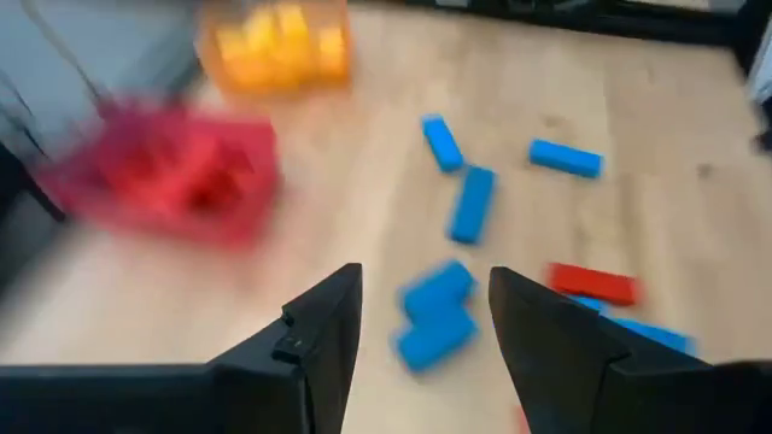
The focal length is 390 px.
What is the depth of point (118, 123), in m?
0.41
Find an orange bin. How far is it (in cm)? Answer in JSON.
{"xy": [274, 44], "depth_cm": 50.0}
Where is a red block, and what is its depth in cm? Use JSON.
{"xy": [577, 281], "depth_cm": 34.9}
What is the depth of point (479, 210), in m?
0.39
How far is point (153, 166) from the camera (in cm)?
40.6
